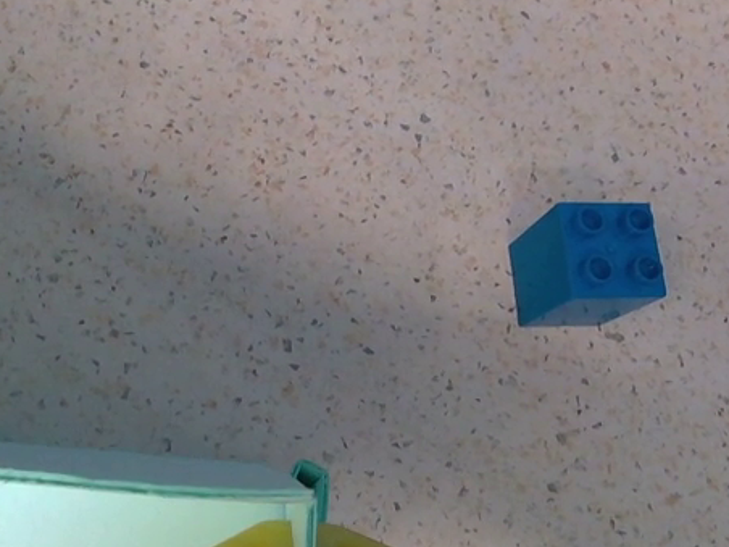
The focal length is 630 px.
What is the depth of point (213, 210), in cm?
22.8
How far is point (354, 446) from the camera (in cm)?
21.2
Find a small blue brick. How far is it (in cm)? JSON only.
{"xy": [587, 268], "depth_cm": 18.9}
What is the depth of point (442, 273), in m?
0.231
